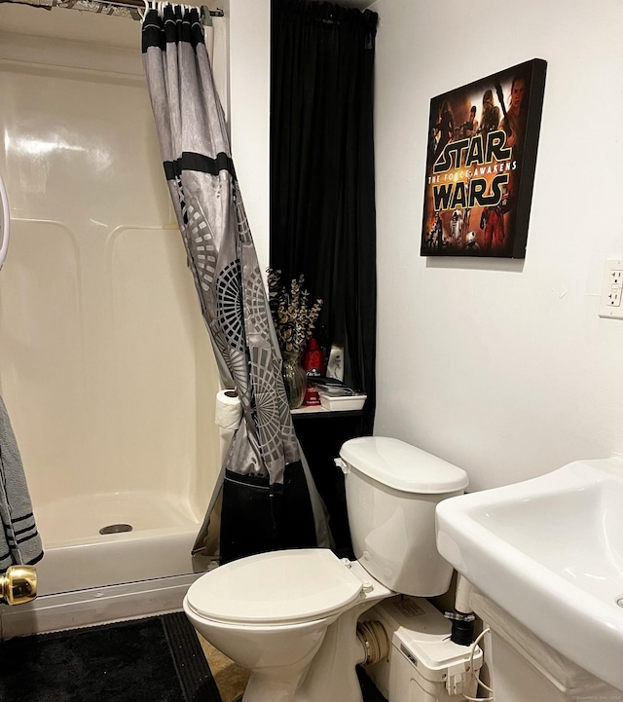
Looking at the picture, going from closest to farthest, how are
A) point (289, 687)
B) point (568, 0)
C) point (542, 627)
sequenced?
point (542, 627), point (568, 0), point (289, 687)

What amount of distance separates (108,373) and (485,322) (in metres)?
1.71

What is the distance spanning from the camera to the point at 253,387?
74.0 inches

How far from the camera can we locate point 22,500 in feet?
4.25

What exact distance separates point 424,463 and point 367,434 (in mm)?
610

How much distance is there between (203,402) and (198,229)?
97 cm

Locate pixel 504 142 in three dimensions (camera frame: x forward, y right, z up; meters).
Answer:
(1.47, 0.50, 0.54)

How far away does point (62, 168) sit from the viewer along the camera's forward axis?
2.38m

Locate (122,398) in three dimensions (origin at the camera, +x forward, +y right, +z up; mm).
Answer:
(2588, -866, -218)

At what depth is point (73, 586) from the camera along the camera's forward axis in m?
1.95

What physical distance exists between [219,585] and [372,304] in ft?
3.68

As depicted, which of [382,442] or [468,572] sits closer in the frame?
[468,572]

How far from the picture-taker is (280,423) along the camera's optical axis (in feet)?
6.27

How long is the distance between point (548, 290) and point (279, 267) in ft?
3.41

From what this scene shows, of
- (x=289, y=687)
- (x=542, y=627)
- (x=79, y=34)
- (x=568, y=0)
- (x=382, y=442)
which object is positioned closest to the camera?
(x=542, y=627)

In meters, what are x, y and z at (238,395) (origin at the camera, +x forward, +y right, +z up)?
(1.88, -0.24, -0.15)

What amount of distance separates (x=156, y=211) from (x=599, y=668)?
7.64 feet

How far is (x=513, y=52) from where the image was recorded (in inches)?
57.1

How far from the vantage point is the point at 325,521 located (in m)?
2.07

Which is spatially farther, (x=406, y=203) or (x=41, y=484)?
(x=41, y=484)

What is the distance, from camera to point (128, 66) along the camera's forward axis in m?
2.38

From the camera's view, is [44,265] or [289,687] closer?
[289,687]

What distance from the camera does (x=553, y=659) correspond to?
0.90 metres
